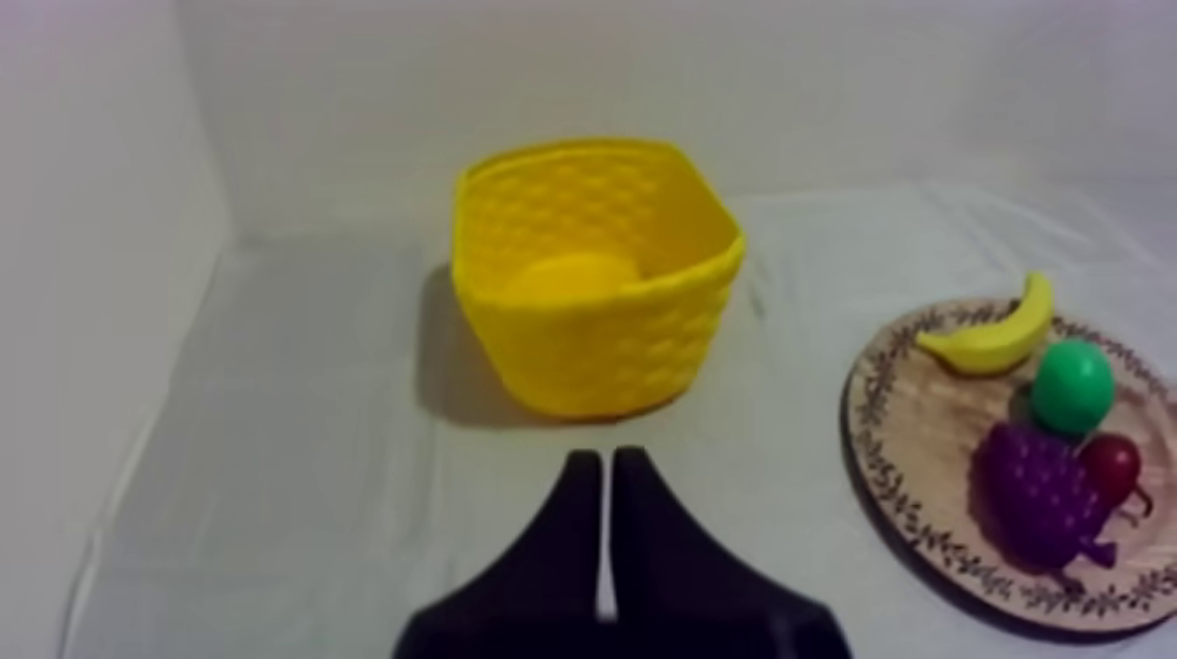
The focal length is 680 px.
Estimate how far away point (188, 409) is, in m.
0.500
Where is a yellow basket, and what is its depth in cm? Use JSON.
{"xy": [594, 219], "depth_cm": 60.7}
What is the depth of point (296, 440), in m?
0.468
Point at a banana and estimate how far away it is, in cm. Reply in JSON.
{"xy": [983, 349], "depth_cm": 45.2}
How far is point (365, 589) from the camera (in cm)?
36.9
